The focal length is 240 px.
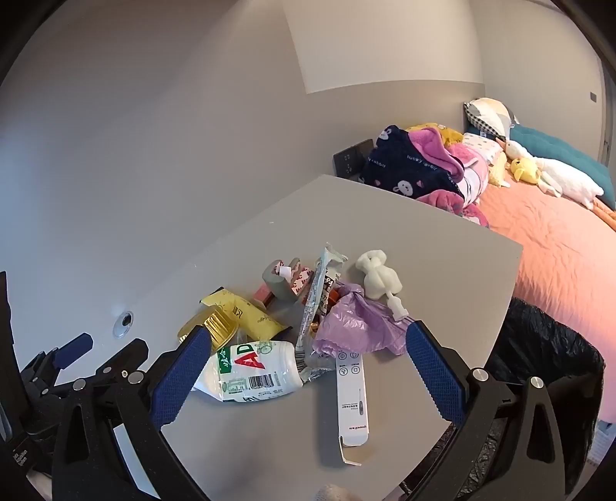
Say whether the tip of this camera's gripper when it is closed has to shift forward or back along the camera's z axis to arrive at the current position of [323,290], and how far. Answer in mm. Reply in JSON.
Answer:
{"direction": "forward", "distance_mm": 112}

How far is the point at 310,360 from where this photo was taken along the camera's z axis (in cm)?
22.6

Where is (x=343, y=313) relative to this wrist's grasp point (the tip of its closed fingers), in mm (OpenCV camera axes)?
(34, 19, 107)

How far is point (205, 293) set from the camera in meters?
0.364

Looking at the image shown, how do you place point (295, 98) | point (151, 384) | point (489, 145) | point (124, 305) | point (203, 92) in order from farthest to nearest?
point (489, 145) → point (295, 98) → point (124, 305) → point (203, 92) → point (151, 384)

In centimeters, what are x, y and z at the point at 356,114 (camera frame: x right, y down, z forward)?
(13.4, -41.3, 57.4)

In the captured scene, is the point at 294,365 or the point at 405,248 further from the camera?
the point at 405,248

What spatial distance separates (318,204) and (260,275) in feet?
0.685

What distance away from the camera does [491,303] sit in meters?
0.237

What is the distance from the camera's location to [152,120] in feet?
0.927

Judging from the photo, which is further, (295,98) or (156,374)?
(295,98)

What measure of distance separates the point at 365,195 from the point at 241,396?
429 mm

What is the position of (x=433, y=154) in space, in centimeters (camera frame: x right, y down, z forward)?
(31.8, -26.7, 50.1)

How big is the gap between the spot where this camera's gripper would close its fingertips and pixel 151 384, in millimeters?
90

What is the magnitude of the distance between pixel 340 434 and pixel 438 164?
1.954 feet

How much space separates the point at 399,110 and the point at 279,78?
1.716 ft

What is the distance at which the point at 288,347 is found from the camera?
0.226 m

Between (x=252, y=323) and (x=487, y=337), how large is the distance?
0.289 m

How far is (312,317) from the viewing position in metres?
0.228

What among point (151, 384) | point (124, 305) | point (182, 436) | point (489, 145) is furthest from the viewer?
point (489, 145)

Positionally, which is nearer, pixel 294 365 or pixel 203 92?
pixel 294 365

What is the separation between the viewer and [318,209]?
47.3 centimetres

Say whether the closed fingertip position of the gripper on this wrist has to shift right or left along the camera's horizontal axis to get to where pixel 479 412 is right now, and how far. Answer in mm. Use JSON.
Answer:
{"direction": "right", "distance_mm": 49}

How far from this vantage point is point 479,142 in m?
1.067

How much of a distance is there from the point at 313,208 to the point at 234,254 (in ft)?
0.606

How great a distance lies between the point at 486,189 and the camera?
2.829ft

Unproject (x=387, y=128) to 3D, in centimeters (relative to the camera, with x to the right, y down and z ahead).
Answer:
(21.2, -35.4, 54.8)
